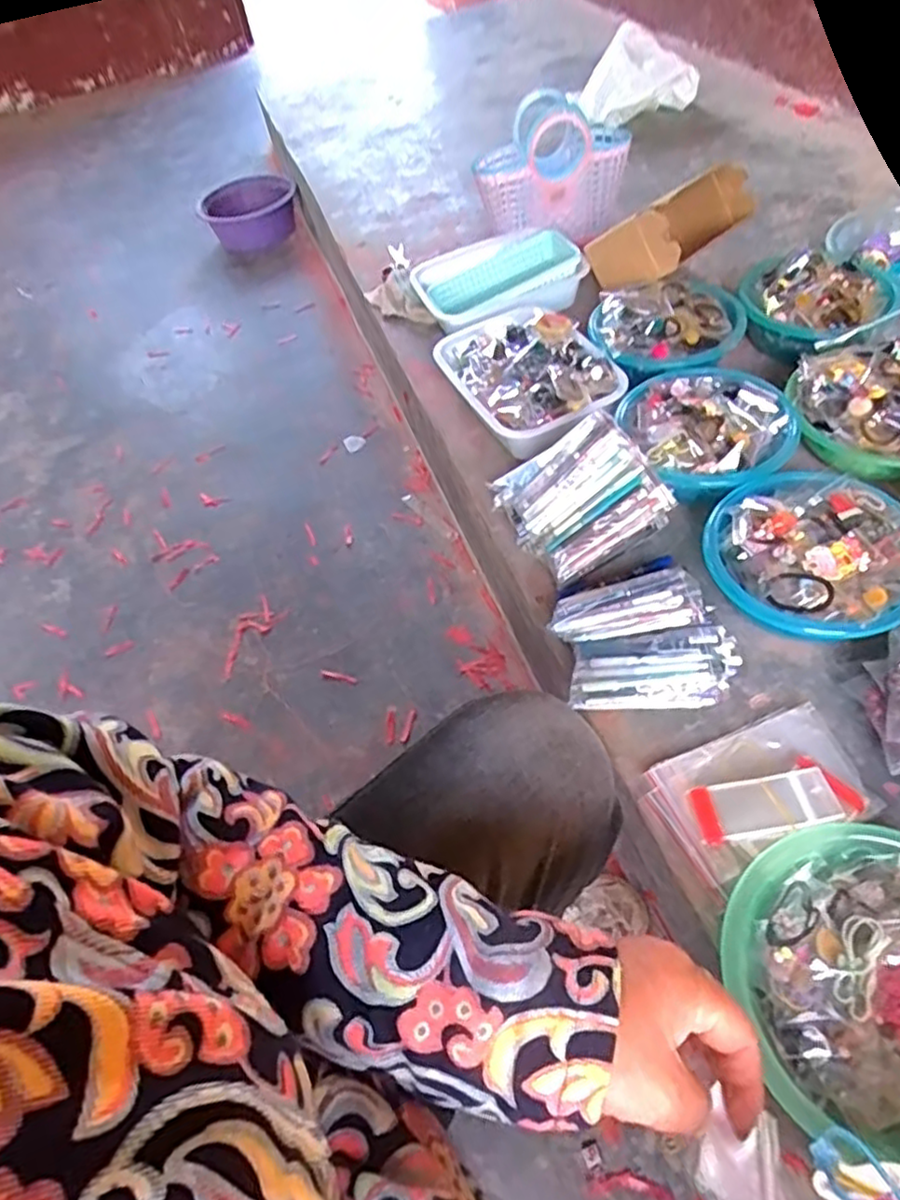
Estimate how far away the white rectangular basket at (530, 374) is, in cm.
97.8
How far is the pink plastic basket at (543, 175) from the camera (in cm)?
116.0
